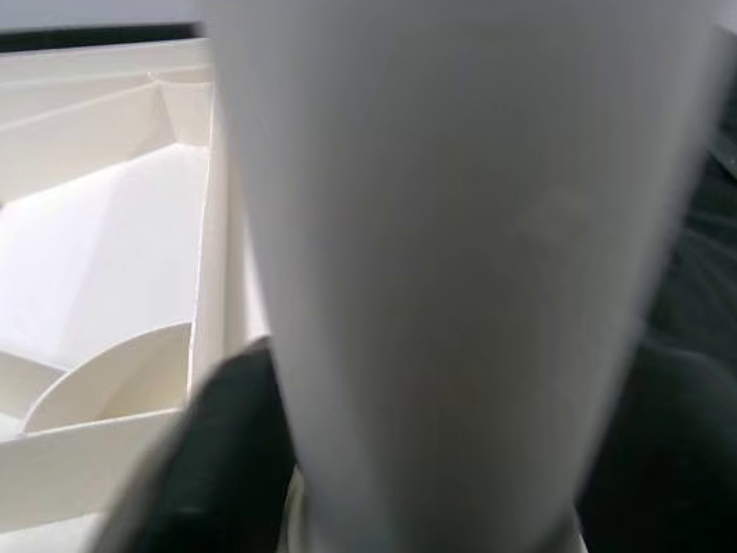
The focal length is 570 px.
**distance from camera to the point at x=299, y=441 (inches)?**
2.6 in

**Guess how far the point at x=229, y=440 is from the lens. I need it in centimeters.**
6.3 cm

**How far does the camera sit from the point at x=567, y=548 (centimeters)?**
5.9 cm

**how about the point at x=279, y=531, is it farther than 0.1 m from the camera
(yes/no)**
no

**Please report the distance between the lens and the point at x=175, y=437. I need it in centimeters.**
6.5 cm

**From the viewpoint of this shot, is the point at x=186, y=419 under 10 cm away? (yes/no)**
yes

